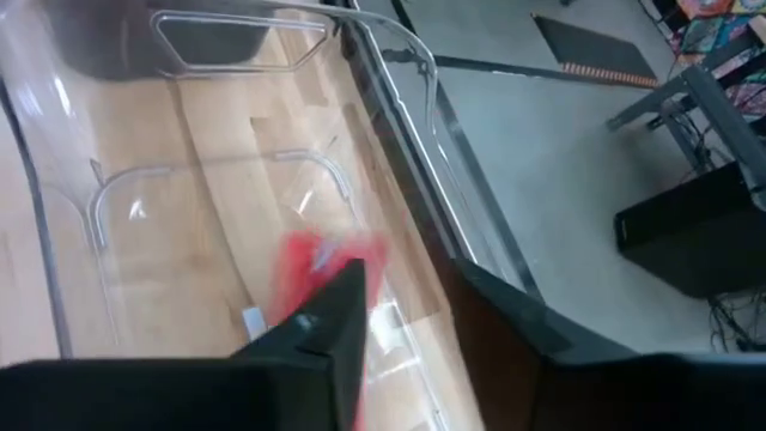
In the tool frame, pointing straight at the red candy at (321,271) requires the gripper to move down.
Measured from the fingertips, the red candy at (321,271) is 0.124 m away.
